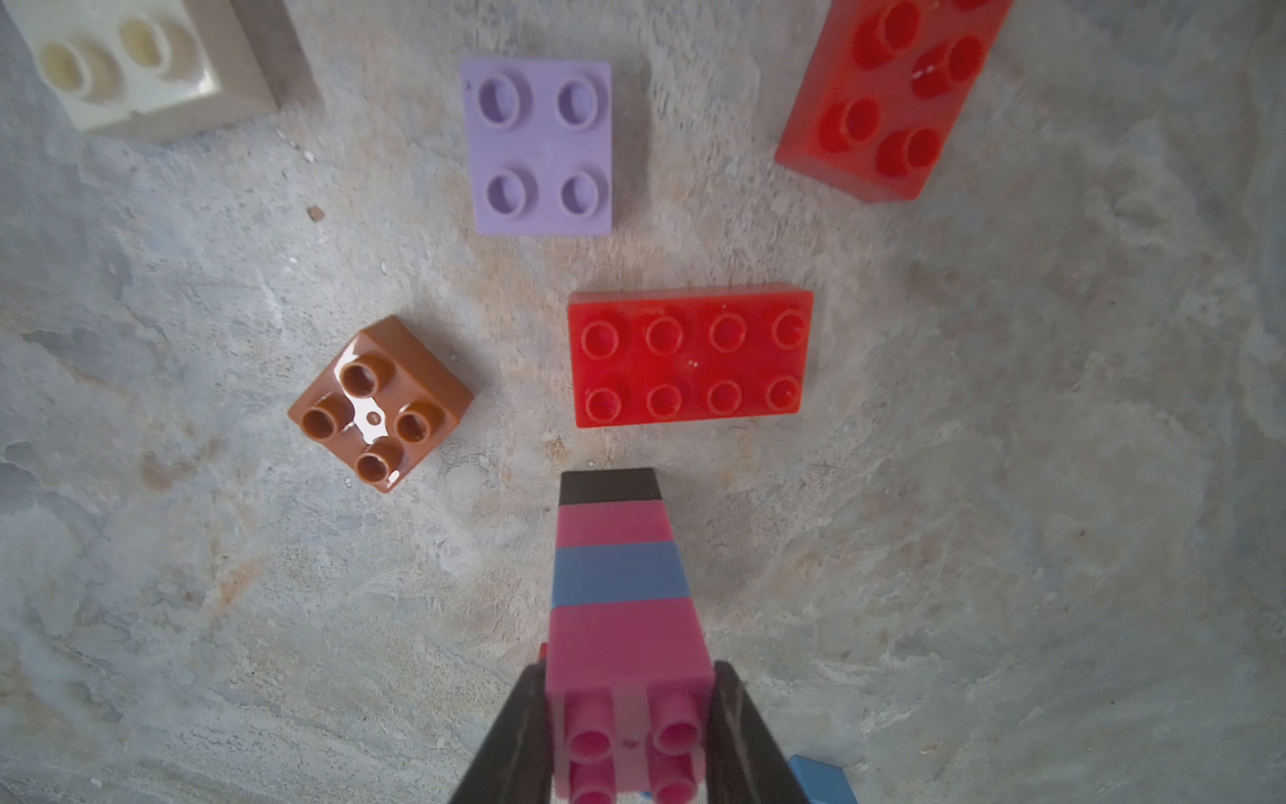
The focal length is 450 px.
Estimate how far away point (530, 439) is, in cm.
13.4
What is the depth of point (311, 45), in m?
0.10
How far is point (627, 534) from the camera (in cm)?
11.6
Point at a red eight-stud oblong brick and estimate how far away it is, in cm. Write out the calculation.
Pixel: (688, 356)
Edge pixels: (572, 361), (807, 351)
Size in the image = √((807 − 572)² + (361 − 351)²) = 235 px
Physical size ≈ 5.6 cm
Depth = focal length × physical size ÷ size in the image = 450 × 5.6 ÷ 235 = 10.7 cm
